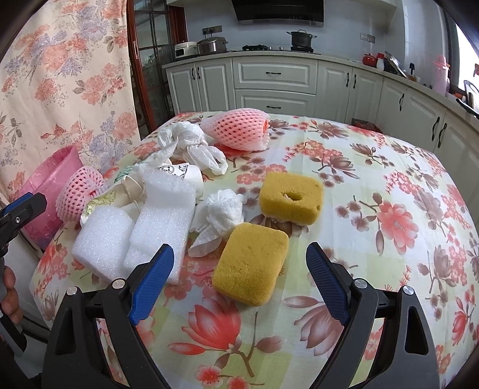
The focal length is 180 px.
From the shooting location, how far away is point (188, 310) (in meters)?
0.14

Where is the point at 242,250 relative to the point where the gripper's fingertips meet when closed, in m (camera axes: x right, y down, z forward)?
(0.001, 0.006, 0.017)

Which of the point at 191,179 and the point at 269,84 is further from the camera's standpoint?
the point at 269,84

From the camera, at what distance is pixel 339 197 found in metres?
0.22

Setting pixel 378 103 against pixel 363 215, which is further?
pixel 378 103

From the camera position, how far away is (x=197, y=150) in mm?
263

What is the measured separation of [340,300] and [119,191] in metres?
0.25

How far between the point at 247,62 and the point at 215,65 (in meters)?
0.31

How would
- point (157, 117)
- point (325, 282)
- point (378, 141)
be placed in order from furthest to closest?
point (157, 117) > point (378, 141) > point (325, 282)

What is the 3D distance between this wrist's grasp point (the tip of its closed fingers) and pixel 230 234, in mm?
41

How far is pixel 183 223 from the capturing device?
0.17 meters

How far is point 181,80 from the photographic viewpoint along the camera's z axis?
1572 millimetres

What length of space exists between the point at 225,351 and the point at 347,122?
1.78 m

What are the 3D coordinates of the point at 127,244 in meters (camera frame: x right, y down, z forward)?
(-0.108, 0.044, 0.147)

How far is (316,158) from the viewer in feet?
0.93

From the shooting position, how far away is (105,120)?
1.672 ft

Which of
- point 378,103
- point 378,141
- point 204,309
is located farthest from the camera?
point 378,103

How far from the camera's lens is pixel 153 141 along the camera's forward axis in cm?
38.7

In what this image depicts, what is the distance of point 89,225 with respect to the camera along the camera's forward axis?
0.14 meters

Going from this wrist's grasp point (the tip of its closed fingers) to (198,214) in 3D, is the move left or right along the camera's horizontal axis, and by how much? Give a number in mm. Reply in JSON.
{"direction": "left", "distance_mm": 44}

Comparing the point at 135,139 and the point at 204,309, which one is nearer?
the point at 204,309

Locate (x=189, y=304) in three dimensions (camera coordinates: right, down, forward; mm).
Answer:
(-47, 97, 143)

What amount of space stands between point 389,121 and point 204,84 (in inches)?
65.84

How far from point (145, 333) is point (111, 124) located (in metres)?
0.72

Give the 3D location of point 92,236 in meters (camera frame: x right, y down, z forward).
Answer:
(-0.138, 0.036, 0.127)

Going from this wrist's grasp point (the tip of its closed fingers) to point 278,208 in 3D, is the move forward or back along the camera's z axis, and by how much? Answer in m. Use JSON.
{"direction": "forward", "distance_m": 0.053}

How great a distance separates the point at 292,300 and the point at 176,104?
2.16m
